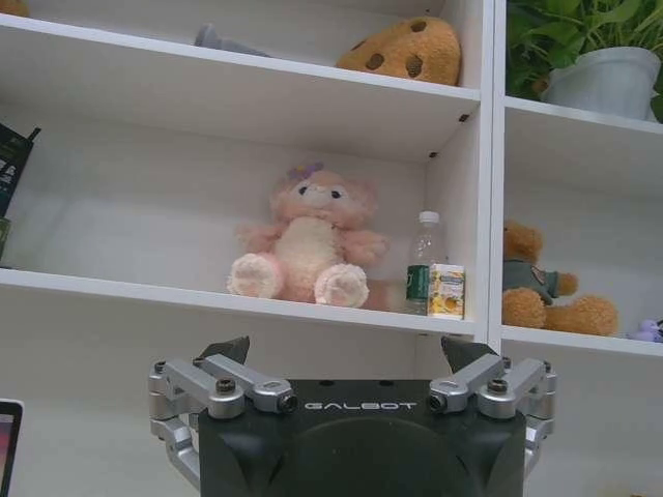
point 228,210 depth: 770 mm
point 140,110 z-depth: 723 mm
Distance (point 321,362, point 90,438): 405 mm
dist point 228,210 to point 177,173: 122 mm
point 121,181 depth estimate: 759 mm
